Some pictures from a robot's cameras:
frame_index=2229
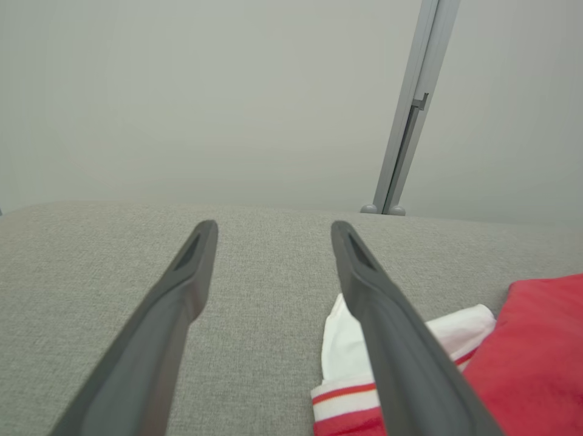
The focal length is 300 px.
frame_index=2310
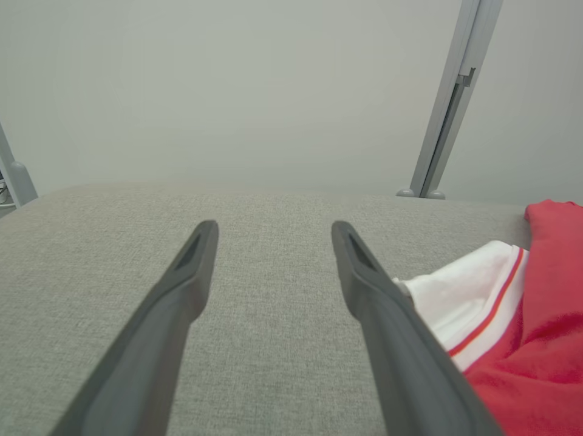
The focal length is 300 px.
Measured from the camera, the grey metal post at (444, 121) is 60.9 cm away.
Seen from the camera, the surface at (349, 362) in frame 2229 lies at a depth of 19.8 cm.
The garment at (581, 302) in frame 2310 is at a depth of 17.2 cm.
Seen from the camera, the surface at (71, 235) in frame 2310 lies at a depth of 28.0 cm.
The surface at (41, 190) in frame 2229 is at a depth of 68.7 cm.
